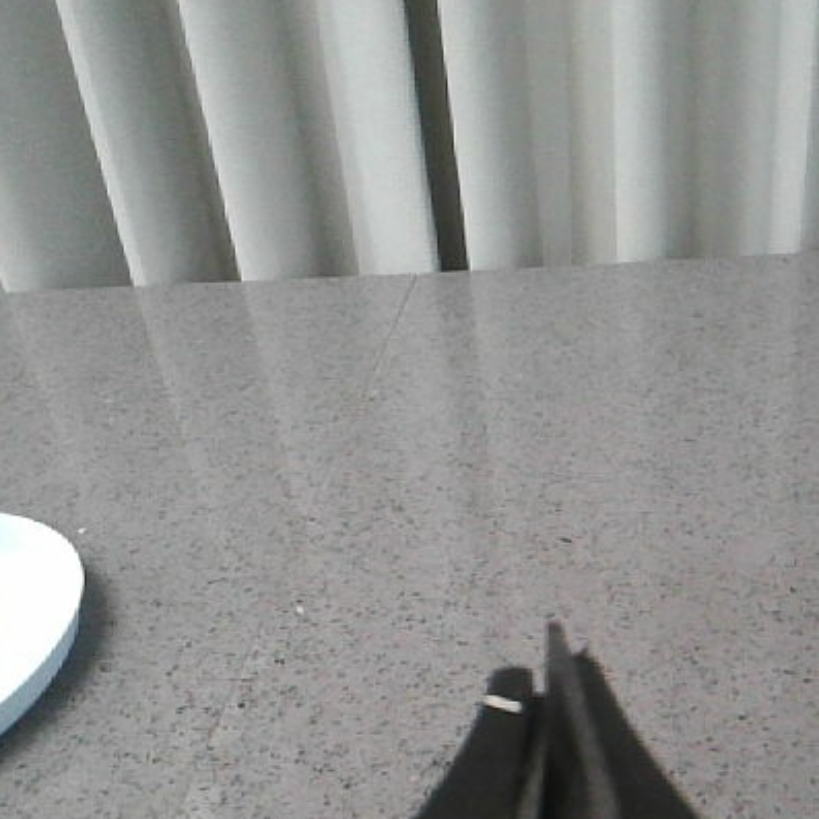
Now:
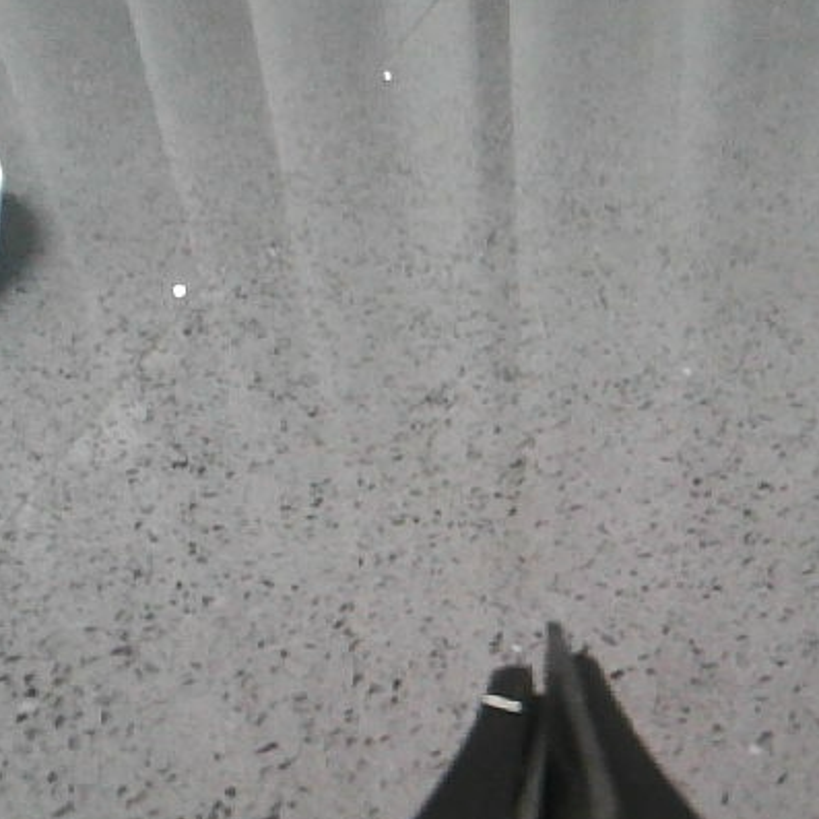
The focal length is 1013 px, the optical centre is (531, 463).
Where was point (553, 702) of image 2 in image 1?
on the gripper
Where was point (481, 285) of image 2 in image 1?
[468, 636]
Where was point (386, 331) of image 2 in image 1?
[397, 692]
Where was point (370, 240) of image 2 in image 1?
[376, 590]
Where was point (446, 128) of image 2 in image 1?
[427, 454]
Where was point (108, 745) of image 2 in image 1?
out of view
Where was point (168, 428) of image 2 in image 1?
[238, 809]
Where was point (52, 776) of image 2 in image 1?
out of view
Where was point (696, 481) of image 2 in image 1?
out of view
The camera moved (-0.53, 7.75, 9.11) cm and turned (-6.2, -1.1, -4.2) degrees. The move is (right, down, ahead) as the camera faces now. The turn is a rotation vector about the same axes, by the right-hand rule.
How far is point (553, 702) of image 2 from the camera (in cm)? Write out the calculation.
In image 1: it moves with the camera, so can't triangulate
Estimated depth ≈ 10.1 cm
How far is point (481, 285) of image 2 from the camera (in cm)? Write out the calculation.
In image 1: (468, 636)
Lens distortion: small
Corrected for the turn = (468, 636) rotated by (6.2, 1.1, 4.2) degrees = (480, 520)
Parallax in y = 520 - 285 = 235 px
Pixels from centre = 520 - 463 = 57 px
Depth = (focal length · move down - pixels from centre · move ahead) / parallax = (1013 · 7.75 - 57 · 9.11) / 235 = (7850.75 - 519.27) / 235 = 7331.48 / 235 = 31.2 cm
